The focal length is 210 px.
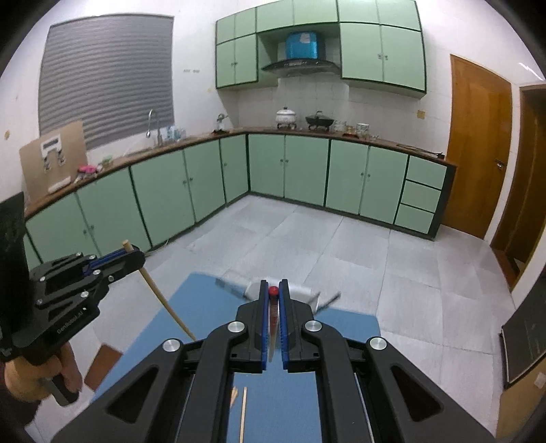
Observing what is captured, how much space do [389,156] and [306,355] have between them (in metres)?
1.902

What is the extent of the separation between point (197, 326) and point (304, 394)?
313mm

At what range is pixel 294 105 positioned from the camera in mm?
2220

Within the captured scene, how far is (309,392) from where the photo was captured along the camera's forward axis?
1.105 feet

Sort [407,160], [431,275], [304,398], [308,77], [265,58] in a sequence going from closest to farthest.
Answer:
[304,398] → [431,275] → [407,160] → [265,58] → [308,77]

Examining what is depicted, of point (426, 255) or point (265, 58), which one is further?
point (265, 58)

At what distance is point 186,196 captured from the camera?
5.533 ft

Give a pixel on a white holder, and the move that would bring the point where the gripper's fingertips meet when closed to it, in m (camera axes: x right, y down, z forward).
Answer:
(300, 293), offset (0.058, 0.095, 0.302)

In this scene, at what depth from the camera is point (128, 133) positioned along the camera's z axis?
1450 millimetres

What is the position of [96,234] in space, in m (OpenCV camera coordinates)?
(-1.193, 0.020, 1.045)

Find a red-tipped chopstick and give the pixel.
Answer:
(272,308)

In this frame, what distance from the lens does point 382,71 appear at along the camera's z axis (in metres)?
1.228

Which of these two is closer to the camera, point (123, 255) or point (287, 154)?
point (123, 255)

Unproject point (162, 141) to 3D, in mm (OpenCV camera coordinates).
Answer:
(-1084, -886, 1714)

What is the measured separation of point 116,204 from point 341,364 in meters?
1.568

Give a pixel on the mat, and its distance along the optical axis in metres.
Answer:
[191,307], 0.532 metres

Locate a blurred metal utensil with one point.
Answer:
(327, 305)

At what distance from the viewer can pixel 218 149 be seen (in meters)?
1.876

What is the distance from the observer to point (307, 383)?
0.354 meters

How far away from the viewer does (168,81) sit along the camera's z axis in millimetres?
1565

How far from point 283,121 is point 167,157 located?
4.293 feet
